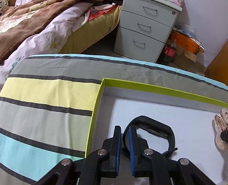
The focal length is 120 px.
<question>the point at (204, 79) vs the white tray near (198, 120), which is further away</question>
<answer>point at (204, 79)</answer>
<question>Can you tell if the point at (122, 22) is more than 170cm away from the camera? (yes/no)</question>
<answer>no</answer>
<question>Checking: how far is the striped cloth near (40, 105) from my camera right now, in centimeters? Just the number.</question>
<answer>14.2</answer>
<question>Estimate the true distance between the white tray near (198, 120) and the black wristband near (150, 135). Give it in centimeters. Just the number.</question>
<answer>10.0</answer>
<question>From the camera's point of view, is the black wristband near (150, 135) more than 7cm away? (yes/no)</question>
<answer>yes</answer>
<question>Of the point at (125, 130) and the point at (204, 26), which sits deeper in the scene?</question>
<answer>point at (204, 26)</answer>
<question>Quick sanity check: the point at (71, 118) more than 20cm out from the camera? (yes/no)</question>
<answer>no</answer>
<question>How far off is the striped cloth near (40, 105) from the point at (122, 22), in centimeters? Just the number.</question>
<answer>84.8</answer>
